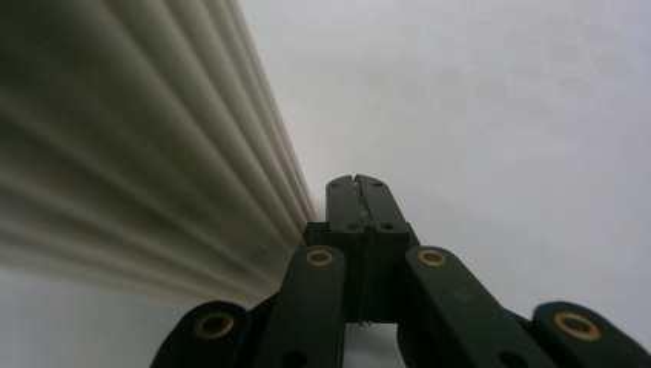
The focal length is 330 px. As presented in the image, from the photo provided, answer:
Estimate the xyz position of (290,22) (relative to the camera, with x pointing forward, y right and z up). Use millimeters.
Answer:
(162, -16, 78)

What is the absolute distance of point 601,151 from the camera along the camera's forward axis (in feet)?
0.375

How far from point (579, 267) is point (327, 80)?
0.111 metres

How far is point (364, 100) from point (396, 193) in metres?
0.043

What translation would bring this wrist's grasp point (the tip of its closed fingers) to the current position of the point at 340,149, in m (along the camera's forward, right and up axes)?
(0.015, -0.003, 0.020)

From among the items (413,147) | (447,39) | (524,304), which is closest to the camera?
(524,304)

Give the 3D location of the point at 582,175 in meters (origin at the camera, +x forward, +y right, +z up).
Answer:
(0.111, 0.087, 0.003)

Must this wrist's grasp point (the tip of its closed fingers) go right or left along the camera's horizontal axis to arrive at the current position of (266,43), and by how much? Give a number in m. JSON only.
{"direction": "left", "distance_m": 0.036}

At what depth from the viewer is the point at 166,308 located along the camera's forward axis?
107mm

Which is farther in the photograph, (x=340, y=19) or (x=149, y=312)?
(x=340, y=19)

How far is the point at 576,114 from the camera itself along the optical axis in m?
0.121

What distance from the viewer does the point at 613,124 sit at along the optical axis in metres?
0.118

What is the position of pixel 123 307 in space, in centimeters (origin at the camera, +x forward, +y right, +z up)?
(11.1, -6.8, -4.2)

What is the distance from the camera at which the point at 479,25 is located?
0.479 ft

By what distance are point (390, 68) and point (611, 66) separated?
0.276 ft

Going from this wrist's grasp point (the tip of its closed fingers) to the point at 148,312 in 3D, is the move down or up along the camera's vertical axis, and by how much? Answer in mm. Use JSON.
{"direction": "down", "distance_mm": 36}

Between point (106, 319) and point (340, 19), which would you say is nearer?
point (106, 319)

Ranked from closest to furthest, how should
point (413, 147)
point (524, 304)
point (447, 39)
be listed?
point (524, 304), point (413, 147), point (447, 39)

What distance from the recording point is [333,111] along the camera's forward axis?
13.5 cm

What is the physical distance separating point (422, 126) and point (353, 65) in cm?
4.3

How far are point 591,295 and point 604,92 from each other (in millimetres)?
77

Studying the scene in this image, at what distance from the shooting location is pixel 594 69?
0.129 m

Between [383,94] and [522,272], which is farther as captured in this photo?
[383,94]

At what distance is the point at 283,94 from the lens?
0.467 feet

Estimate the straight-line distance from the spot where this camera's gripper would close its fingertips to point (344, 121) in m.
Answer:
0.037

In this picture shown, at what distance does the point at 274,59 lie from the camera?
0.152m

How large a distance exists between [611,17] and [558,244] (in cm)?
10.6
